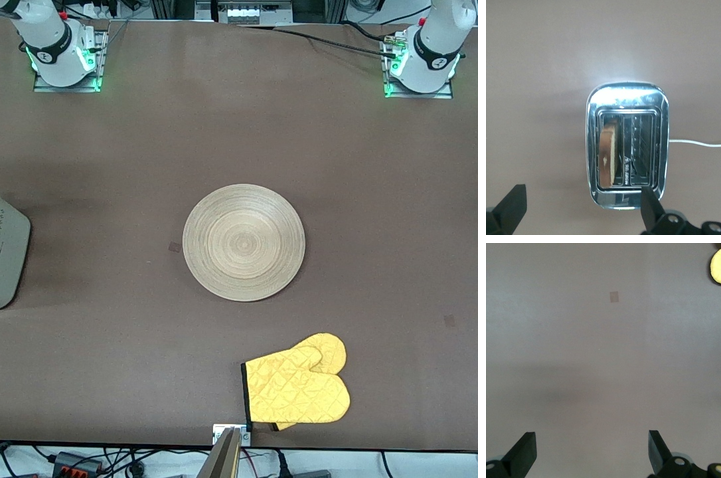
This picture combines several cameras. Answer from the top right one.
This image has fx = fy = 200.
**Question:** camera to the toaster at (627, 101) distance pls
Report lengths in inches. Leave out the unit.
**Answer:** 13.7

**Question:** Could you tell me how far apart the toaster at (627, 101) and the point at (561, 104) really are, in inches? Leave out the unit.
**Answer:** 9.6

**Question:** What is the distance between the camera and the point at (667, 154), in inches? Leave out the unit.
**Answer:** 14.6

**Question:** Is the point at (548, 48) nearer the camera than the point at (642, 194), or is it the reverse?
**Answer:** point at (642, 194)

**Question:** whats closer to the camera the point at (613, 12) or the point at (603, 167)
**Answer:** point at (603, 167)

